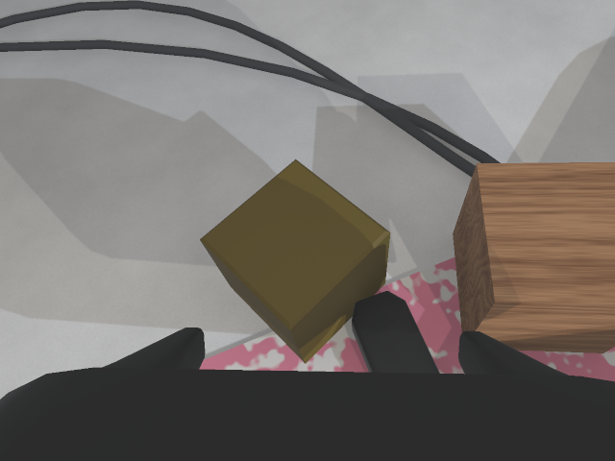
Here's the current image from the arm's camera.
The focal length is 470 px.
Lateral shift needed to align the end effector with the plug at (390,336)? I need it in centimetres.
right by 2.0 cm
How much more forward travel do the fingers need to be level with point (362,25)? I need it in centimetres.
15.1 cm
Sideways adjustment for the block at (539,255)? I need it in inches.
right by 2.3 in
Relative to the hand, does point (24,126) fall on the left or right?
left
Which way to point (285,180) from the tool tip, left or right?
left
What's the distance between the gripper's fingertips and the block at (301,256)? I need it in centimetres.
2.8 cm
